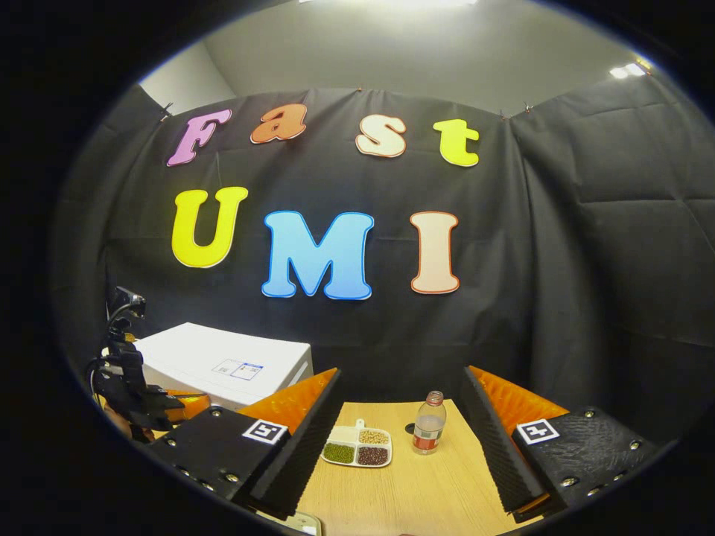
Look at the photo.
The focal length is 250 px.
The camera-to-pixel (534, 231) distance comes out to six hundred twenty-two millimetres.
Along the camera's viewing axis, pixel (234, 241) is seven hundred eight millimetres out.
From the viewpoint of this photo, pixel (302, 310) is seven hundred fourteen millimetres away.
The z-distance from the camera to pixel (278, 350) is four hundred eighty-two millimetres.
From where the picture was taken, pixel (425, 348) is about seven hundred twelve millimetres away.
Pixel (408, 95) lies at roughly seven hundred sixty-three millimetres from the camera.
